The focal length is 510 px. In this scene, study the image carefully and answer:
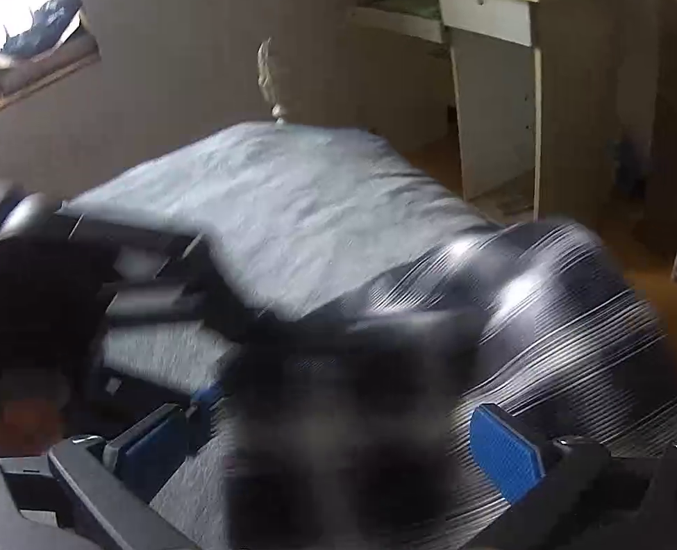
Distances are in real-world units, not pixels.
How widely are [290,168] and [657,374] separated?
59.3cm

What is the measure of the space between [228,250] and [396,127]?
1199 mm

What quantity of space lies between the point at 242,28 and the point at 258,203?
92.6 cm

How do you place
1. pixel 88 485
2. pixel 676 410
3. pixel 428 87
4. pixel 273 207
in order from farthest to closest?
pixel 428 87, pixel 273 207, pixel 676 410, pixel 88 485

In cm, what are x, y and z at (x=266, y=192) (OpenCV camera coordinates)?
(-9.6, -11.1, 67.8)

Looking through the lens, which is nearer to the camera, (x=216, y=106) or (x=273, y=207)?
(x=273, y=207)

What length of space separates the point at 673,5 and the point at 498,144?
1.940 ft

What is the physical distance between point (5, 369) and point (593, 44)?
1.105m

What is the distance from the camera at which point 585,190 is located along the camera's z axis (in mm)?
1157

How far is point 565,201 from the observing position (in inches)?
44.89

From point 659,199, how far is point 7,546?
1.343m

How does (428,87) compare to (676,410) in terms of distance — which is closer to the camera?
(676,410)

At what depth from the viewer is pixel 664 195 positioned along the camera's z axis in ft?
3.478

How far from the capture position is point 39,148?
4.243 ft

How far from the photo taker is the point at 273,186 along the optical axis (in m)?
0.689

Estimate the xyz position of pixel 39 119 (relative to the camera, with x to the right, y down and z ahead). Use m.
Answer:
(-0.860, -0.453, 1.261)

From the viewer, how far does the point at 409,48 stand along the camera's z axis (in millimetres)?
1513

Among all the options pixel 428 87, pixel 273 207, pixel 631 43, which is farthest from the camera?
pixel 428 87

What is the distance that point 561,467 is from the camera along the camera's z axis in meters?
0.077

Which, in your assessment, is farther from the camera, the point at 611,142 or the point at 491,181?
the point at 491,181

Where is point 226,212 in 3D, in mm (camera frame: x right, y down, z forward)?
(-146, -82, 658)

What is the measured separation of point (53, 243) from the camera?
16.4cm

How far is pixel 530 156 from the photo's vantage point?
133.4 centimetres
